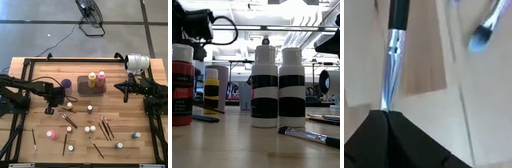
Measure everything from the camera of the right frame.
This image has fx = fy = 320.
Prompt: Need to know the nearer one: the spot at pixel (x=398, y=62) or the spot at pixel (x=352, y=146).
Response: The spot at pixel (x=352, y=146)

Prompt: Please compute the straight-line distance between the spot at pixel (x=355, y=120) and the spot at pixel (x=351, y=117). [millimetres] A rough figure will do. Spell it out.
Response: Two millimetres

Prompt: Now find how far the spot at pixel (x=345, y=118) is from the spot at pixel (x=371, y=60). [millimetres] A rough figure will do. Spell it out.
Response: Twenty-seven millimetres

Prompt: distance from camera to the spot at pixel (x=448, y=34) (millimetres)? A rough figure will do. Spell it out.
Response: One hundred forty millimetres

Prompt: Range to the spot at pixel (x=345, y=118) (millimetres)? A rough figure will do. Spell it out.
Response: One hundred thirty-three millimetres

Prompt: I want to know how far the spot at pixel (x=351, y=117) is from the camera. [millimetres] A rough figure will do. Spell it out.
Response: One hundred thirty-three millimetres

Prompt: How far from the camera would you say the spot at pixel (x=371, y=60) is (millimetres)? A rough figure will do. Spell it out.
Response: One hundred thirty-two millimetres

